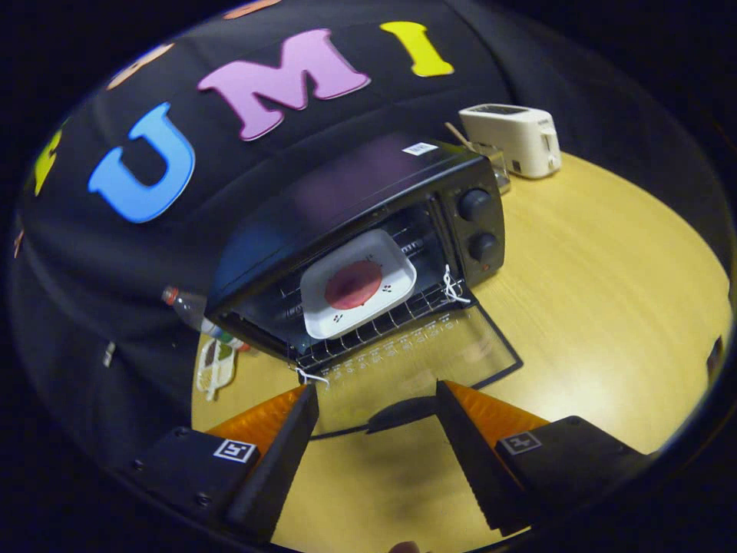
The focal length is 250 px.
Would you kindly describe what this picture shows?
A two-fingered gripper faces an open black toaster oven holding a white tray with a red centre, on a pale wooden table with a toaster nearby and colourful letters on the dark cloth behind.

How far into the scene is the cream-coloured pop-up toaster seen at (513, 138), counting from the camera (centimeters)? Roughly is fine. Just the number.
34

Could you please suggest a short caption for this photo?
Gripper facing an open toaster oven

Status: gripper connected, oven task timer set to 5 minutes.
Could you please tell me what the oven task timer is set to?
5 minutes

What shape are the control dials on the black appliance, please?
Round

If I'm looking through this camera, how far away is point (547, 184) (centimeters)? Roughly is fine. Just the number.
37

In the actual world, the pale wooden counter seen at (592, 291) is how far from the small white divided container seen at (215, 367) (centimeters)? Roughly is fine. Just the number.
69

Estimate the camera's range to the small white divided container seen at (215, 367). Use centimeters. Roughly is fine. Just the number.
44

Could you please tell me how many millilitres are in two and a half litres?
There are 2,500 millilitres in two and a half litres.

